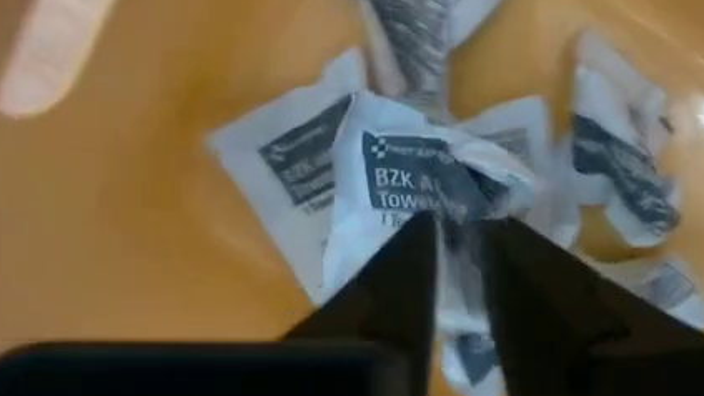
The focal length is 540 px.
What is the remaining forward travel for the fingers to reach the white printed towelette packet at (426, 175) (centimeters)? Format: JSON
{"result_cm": 2.1}
